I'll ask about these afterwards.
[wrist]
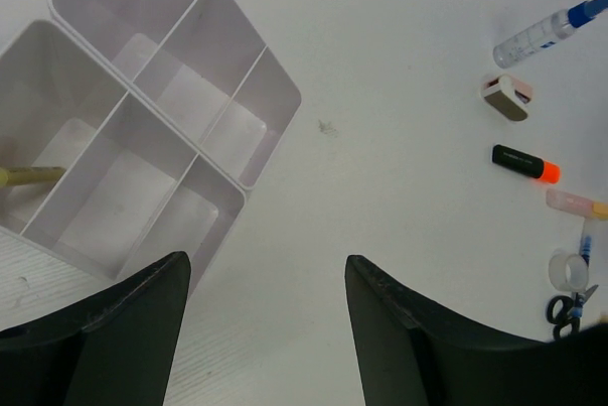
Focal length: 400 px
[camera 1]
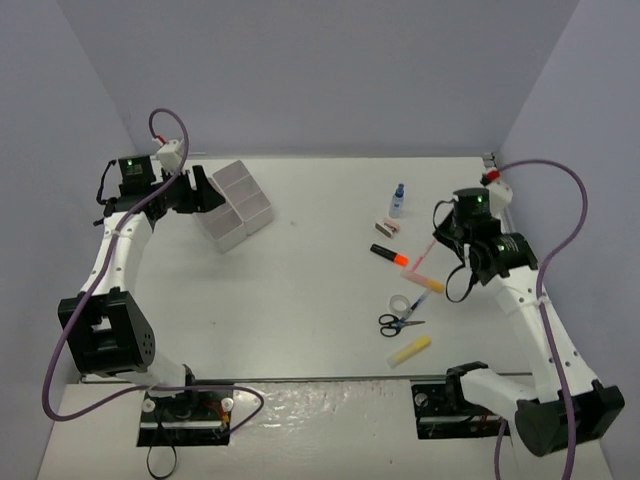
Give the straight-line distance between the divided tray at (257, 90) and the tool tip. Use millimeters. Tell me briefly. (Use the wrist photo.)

It's 212 millimeters.

